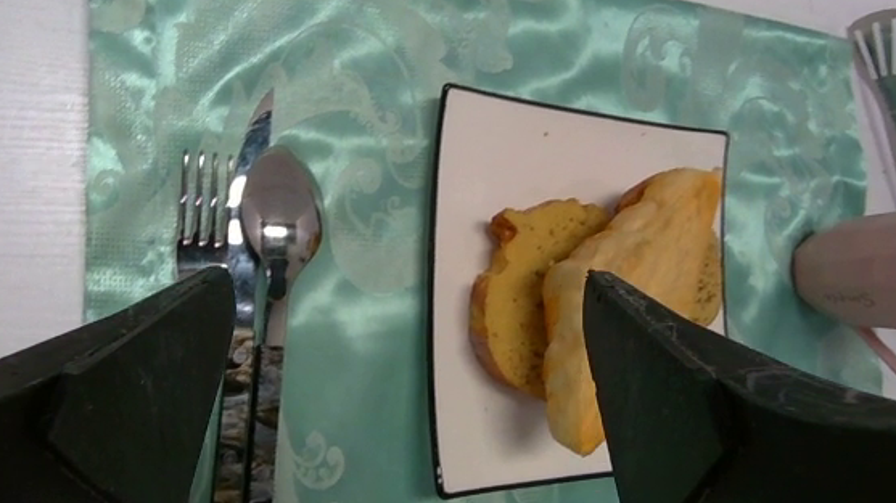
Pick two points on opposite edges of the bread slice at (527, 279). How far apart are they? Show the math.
True size ≈ 10.0 cm
Endpoints: (493, 375), (557, 200)
Apparent size = √((557 - 493)² + (375 - 200)²) = 186 px
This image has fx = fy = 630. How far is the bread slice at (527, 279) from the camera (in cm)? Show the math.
Distance = focal length × true size / apparent size = 630 × 10.0 / 186 = 33.9 cm
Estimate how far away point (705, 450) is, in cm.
8.6
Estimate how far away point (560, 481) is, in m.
0.348
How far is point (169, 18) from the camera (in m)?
0.300
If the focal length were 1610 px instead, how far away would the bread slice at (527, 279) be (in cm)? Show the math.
Distance = focal length × true size / apparent size = 1610 × 10.0 / 186 = 86.6 cm
